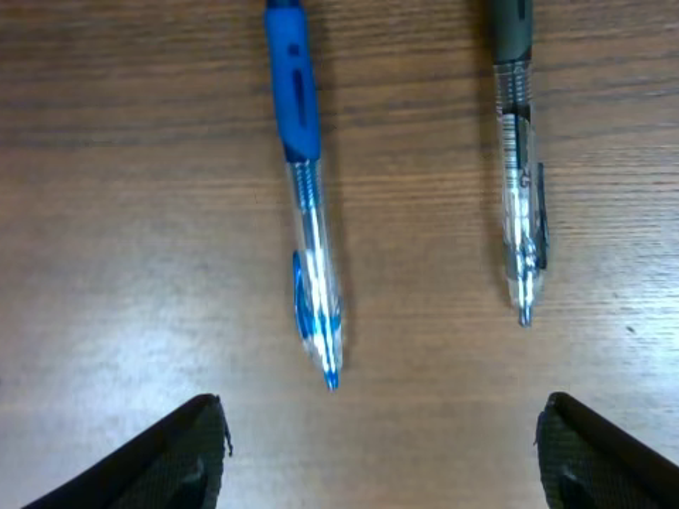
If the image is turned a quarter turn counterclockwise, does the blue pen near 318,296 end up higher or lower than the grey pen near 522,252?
lower
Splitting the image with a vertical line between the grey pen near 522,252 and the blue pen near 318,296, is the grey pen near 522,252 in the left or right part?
right
